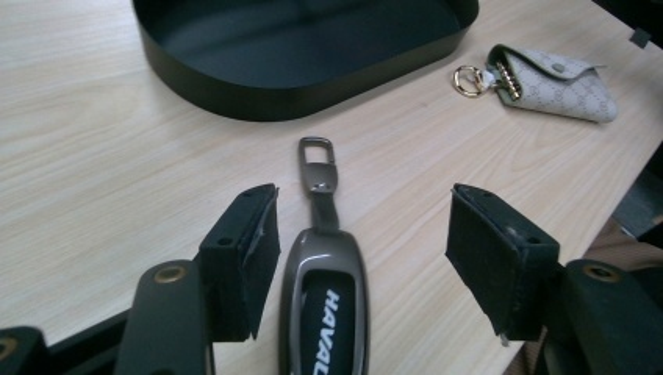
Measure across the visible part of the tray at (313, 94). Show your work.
True size ≈ 22.0 cm
Edges: (147, 60), (437, 60)
Size in pixels = 437 − 147 = 290 px
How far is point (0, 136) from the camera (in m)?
0.17
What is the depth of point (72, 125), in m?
0.18
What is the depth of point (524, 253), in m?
0.07
